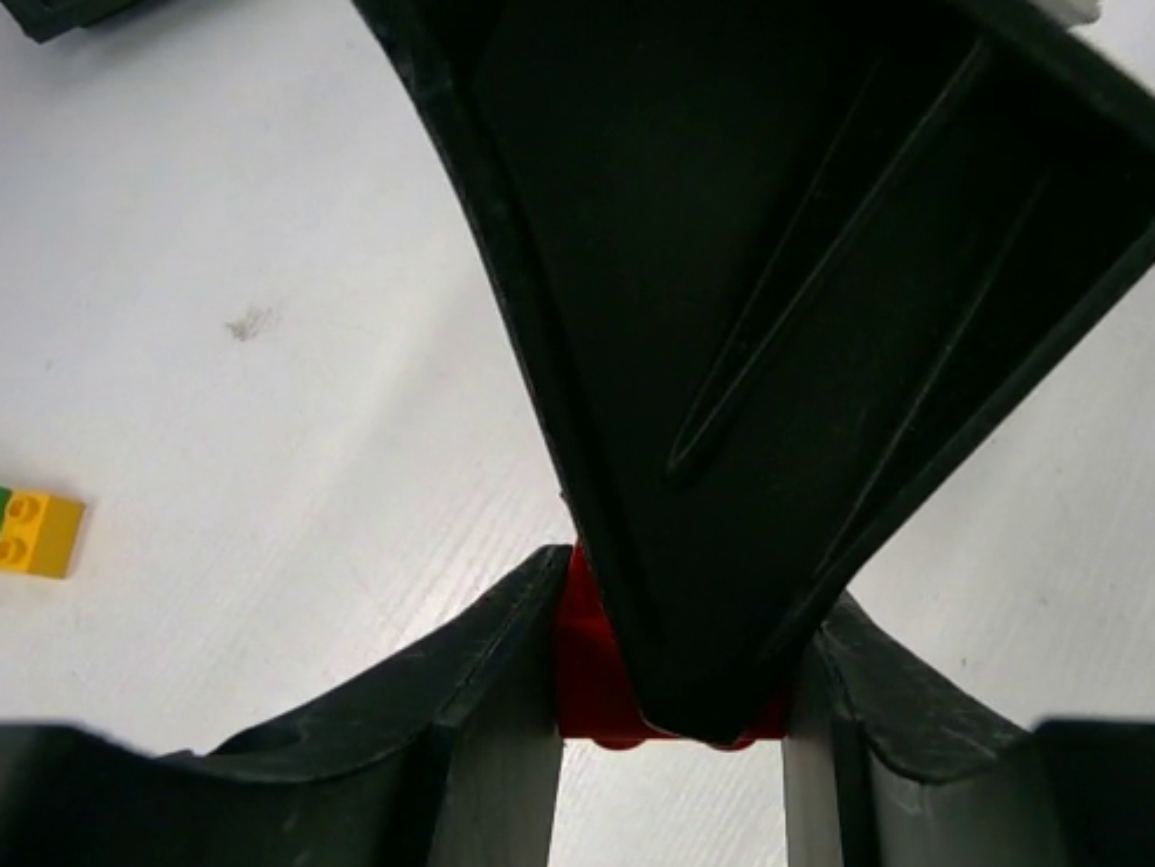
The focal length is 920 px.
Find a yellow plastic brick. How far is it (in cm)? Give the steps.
Location: (40, 529)
Edge pixels: (26, 573), (48, 494)
Size in the image = √((48 − 26)² + (573 − 494)²) = 82 px
True size ≈ 3.1 cm
Distance from the camera = focal length × true size / size in the image = 920 × 3.1 / 82 = 34.8 cm
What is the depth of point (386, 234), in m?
0.39
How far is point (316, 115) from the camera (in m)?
0.40
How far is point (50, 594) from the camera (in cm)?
35.8
